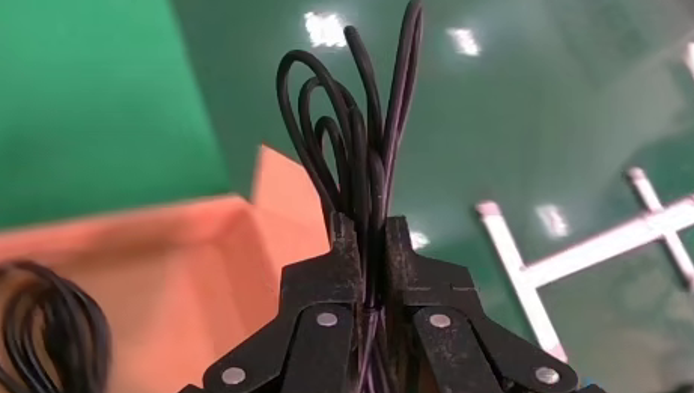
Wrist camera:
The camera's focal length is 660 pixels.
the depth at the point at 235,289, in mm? Approximately 442 mm.
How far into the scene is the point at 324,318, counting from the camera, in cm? 11.4 cm.
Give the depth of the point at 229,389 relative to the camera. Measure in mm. That's 95 mm.
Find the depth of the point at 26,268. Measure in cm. 36.4 cm.
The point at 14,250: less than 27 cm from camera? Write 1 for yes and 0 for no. 0
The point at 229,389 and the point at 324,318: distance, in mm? About 24 mm apart.
